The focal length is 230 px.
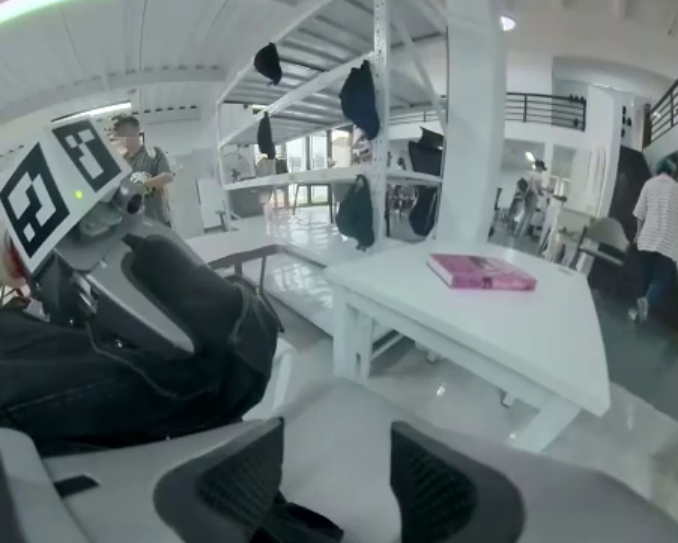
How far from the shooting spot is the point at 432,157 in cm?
161.0

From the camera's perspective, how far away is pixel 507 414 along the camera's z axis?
870 millimetres

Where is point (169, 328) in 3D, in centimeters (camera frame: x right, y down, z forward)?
(-12.5, 3.8, 13.9)

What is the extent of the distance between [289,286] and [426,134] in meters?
1.680

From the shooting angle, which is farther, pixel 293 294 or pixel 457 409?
pixel 293 294

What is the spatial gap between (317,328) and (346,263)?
43.82 inches

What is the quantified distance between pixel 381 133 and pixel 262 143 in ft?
2.725

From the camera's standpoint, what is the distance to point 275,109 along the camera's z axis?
3.741 feet

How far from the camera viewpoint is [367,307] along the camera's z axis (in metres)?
0.496

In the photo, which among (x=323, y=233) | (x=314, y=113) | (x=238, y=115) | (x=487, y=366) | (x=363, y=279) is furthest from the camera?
(x=238, y=115)

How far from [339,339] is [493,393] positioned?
108.4 centimetres

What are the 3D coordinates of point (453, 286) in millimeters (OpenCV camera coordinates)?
(245, 27, 453)

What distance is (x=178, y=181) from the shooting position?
4074mm

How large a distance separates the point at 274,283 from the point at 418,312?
1.852 metres

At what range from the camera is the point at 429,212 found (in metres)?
1.486

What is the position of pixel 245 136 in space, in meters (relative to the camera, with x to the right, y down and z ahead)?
(-0.739, -1.110, 1.666)

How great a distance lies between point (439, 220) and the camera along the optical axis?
1.103 meters

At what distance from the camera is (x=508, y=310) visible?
0.374 metres

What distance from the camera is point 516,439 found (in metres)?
0.256

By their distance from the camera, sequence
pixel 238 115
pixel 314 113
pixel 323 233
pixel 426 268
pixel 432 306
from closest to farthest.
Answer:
pixel 432 306 → pixel 426 268 → pixel 314 113 → pixel 323 233 → pixel 238 115

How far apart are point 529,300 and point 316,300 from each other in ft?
4.907

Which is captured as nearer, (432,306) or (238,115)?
(432,306)

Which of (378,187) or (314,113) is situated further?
(314,113)
